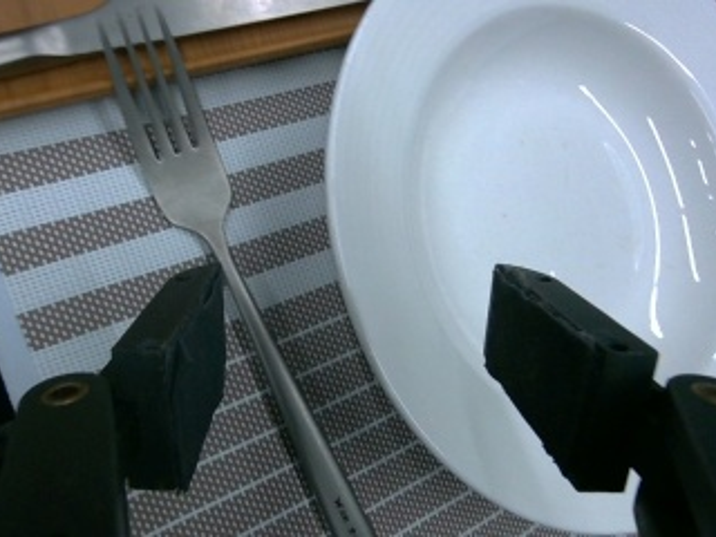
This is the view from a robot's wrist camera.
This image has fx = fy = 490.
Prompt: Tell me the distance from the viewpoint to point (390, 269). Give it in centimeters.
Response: The camera is separated from point (390, 269) by 14 cm.

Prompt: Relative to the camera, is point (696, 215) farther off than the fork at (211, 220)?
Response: yep

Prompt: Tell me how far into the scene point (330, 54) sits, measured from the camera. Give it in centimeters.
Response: Relative to the camera, point (330, 54) sits at a depth of 18 cm.

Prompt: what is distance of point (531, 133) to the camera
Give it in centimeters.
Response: Point (531, 133) has a depth from the camera of 20 cm.

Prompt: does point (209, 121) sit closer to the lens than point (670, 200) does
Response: yep

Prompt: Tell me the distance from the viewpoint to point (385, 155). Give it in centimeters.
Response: The distance from the camera to point (385, 155) comes out to 15 cm.

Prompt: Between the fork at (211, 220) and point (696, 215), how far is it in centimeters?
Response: The 3D distance between point (696, 215) and the fork at (211, 220) comes to 20 cm.

